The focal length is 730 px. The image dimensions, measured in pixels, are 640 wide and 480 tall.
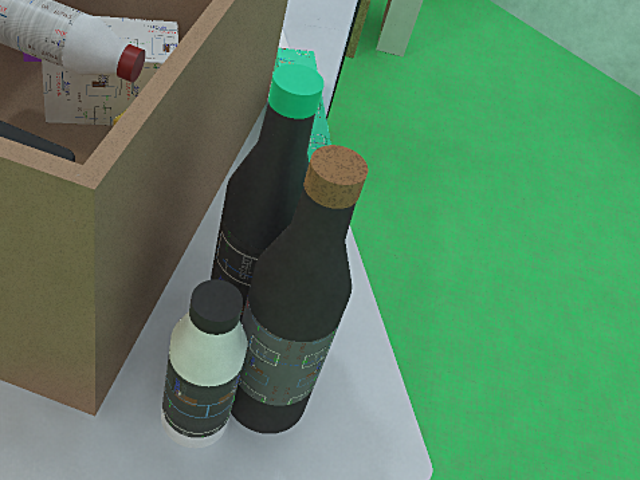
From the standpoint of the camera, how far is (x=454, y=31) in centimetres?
276.0

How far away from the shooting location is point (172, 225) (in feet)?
1.736

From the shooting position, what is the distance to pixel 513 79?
8.567 ft

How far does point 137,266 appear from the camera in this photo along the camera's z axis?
0.469m

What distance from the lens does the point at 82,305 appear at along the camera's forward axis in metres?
0.408

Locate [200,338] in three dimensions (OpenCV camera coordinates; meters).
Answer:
(-0.069, 0.057, 0.420)

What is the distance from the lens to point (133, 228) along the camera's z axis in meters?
0.428

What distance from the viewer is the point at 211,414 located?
0.468m

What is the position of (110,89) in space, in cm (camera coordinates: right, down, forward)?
(-19.5, -14.0, 65.8)

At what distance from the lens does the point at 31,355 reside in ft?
1.520

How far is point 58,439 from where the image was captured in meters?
0.480

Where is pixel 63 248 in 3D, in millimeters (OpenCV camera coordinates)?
(-135, 5, 376)
